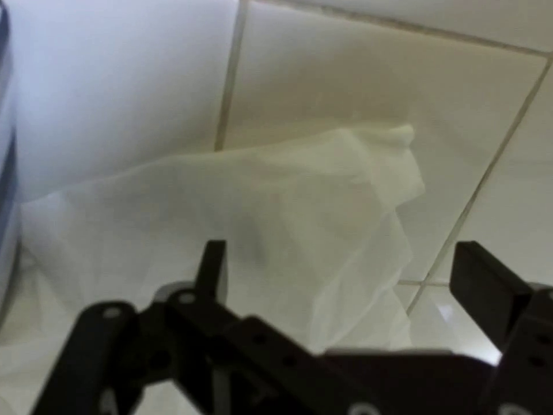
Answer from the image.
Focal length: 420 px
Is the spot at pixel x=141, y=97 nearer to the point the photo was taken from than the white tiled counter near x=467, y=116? Yes
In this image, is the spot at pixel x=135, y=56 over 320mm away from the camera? No
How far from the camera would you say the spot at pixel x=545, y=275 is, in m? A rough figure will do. About 0.22m
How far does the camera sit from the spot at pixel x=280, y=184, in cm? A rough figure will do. About 15cm
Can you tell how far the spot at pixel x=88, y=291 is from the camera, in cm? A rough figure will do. About 17cm
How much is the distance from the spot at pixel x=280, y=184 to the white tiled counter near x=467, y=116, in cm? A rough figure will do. About 8cm
